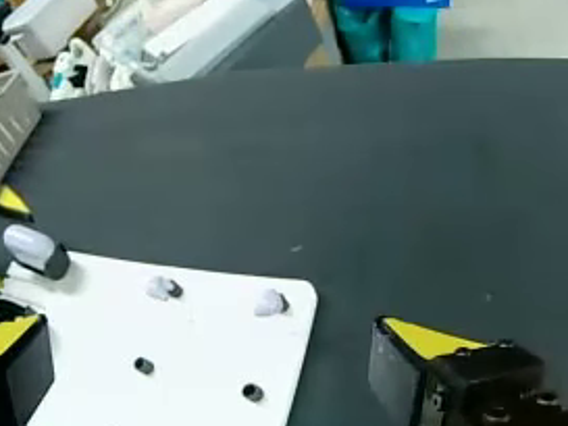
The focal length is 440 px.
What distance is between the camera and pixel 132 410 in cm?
26.0

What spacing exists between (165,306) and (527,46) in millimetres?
1633

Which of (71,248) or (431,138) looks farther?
(71,248)

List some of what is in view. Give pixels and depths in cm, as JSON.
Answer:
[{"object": "board", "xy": [186, 420], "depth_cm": 24.9}]

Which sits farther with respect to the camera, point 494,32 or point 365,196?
point 494,32

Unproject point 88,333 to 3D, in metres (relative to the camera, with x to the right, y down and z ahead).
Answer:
(-0.146, 0.096, 0.304)

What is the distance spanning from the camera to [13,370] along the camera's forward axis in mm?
74

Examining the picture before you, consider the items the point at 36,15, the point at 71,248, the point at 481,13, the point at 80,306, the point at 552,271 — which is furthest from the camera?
the point at 481,13

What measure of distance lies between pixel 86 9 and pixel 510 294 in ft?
6.369

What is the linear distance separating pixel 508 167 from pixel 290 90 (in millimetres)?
219

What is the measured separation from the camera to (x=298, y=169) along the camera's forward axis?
35.5 cm

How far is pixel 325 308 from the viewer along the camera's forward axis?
0.281m

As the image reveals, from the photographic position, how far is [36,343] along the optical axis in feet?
0.287

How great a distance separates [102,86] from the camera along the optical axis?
0.939 meters

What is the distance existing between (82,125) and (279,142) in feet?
0.904

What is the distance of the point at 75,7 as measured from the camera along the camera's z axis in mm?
1576

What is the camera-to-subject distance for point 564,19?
1.398 metres

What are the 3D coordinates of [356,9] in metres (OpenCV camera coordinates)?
(0.238, -0.606, 1.217)
